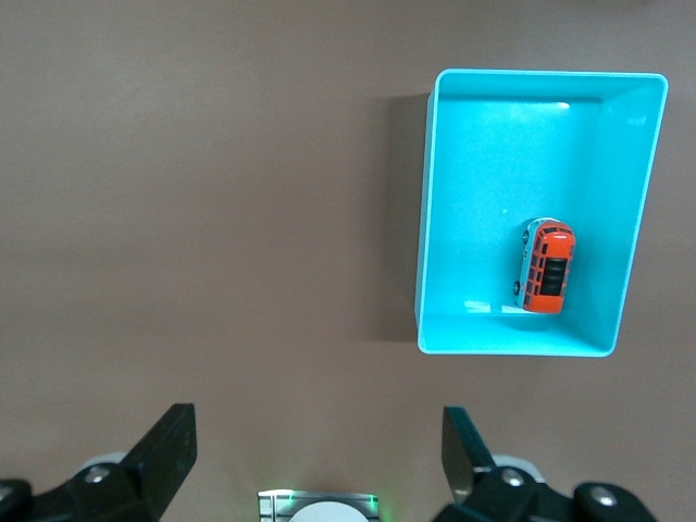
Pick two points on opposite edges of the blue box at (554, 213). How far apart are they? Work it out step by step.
Actual span ≈ 24.8 cm
Endpoints: (422, 206), (639, 219)
Span in the image = √((639 − 422)² + (219 − 206)²) = 217 px
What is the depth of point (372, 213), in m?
0.568
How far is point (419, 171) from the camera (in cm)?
55.3
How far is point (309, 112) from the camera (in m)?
0.535
